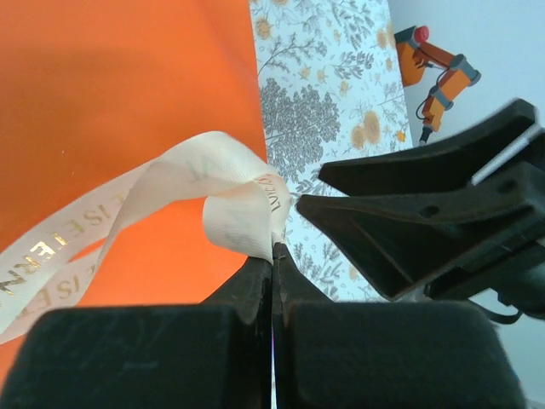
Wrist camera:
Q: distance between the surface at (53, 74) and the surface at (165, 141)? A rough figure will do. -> 66 millimeters
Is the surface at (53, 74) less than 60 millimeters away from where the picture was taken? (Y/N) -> N
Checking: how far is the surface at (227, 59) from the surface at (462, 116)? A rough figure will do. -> 480 millimeters
